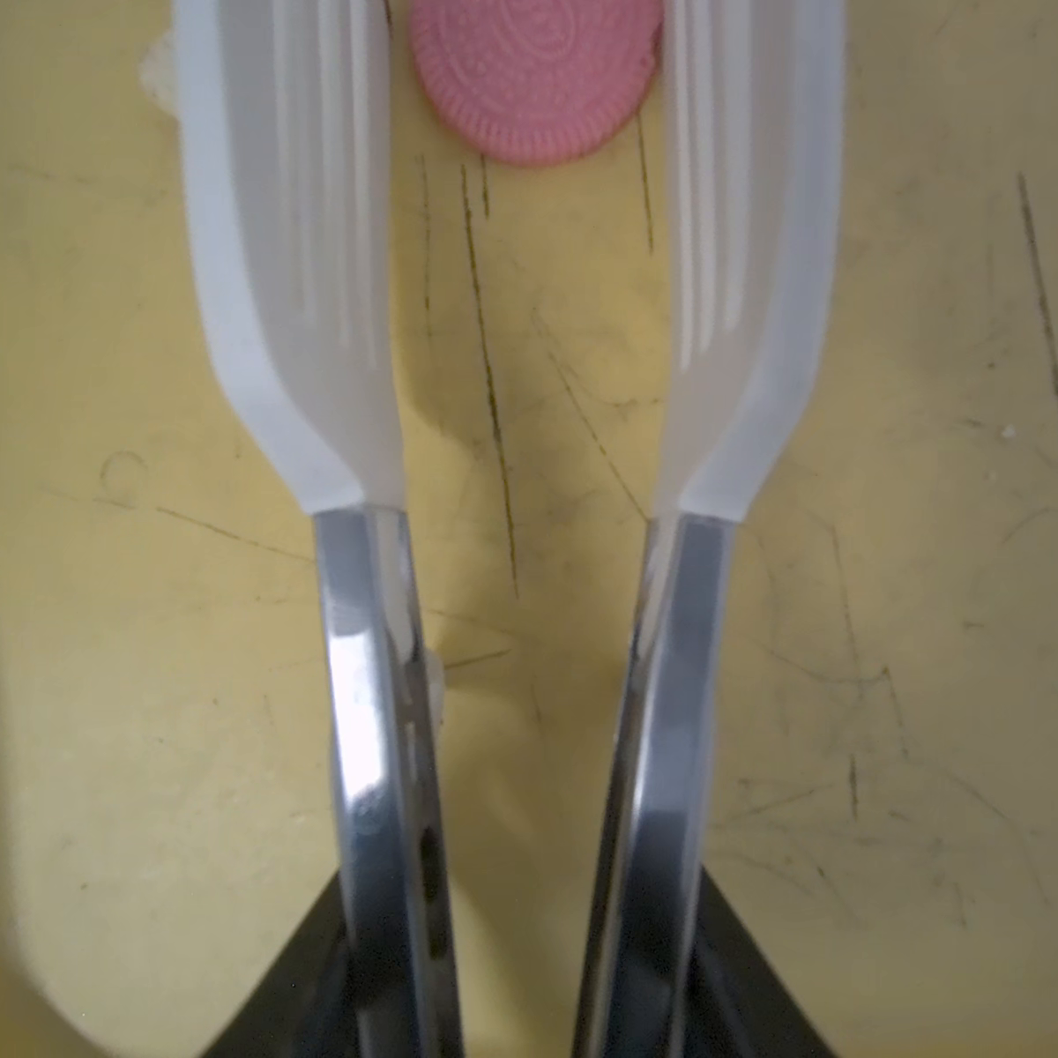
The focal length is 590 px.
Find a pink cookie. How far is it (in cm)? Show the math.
Location: (536, 78)
Edge pixels: (420, 83), (650, 83)
Size in pixels = 650 - 420 = 230 px
Actual size: about 3.9 cm
Depth = focal length * actual size / size in pixels = 590 * 3.9 / 230 = 10.0 cm
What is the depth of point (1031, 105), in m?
0.106
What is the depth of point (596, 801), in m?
0.106
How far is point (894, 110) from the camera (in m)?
0.105
